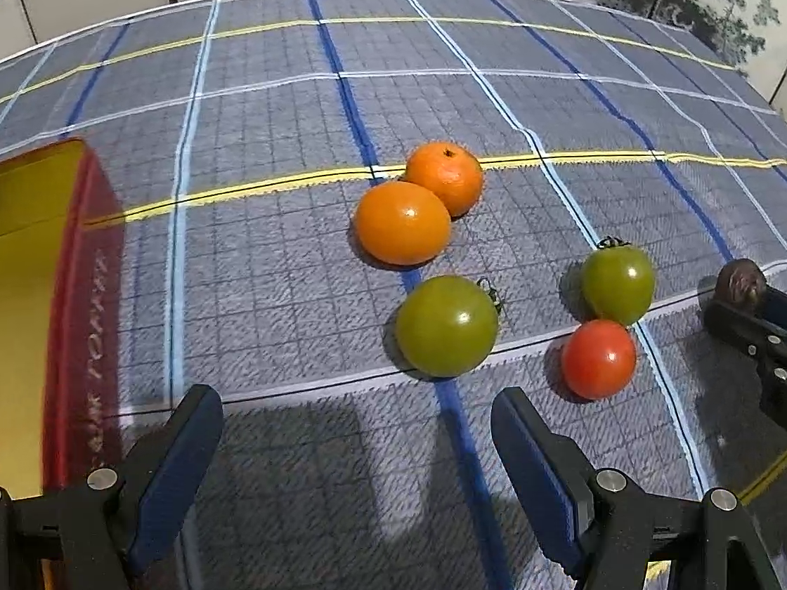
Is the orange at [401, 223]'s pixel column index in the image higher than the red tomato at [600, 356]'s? no
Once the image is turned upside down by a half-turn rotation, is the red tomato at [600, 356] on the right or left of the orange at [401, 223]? left
